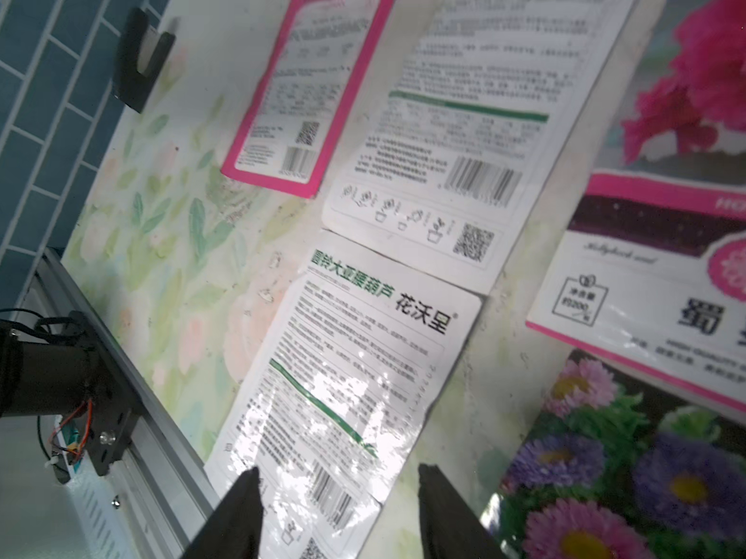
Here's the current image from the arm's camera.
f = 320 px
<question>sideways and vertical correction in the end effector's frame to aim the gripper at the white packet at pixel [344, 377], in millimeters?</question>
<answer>right 6 mm, down 32 mm</answer>
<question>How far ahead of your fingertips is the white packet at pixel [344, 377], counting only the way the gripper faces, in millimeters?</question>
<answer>approx. 83 mm</answer>
